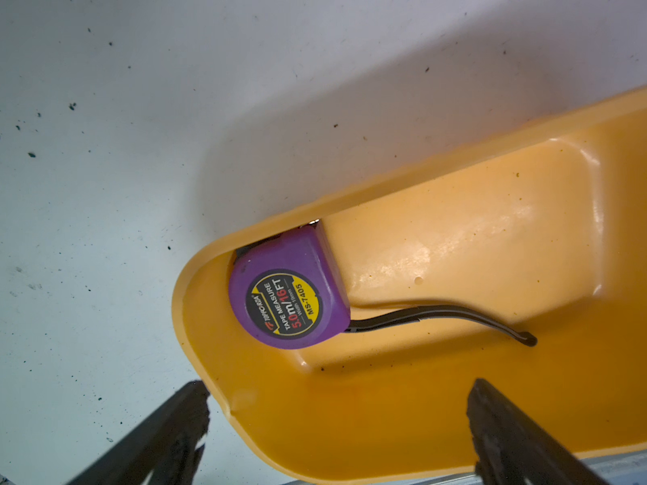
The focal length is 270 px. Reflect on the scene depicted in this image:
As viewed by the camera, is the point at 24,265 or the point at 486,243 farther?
the point at 24,265

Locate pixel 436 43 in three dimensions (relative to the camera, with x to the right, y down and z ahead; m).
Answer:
(0.057, -0.093, 0.132)

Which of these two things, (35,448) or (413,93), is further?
(35,448)

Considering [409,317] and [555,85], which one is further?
[409,317]

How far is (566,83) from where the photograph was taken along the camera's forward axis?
0.130 metres

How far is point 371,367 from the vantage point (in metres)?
0.217

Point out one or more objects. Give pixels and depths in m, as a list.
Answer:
- purple tape (290, 294): 0.162 m

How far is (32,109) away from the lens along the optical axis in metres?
0.176

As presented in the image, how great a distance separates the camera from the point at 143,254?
0.208 metres

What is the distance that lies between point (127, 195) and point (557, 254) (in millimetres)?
283

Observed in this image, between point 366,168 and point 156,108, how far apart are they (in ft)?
0.419

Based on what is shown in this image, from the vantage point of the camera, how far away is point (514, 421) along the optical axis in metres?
0.070

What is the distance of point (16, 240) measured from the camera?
0.218 metres

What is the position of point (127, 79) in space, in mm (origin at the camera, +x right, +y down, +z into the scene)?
(-111, -87, 161)

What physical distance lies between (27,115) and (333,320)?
0.732 ft

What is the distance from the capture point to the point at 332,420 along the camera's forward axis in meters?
0.205

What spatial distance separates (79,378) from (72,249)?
14.1 centimetres

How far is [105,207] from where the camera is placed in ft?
0.645
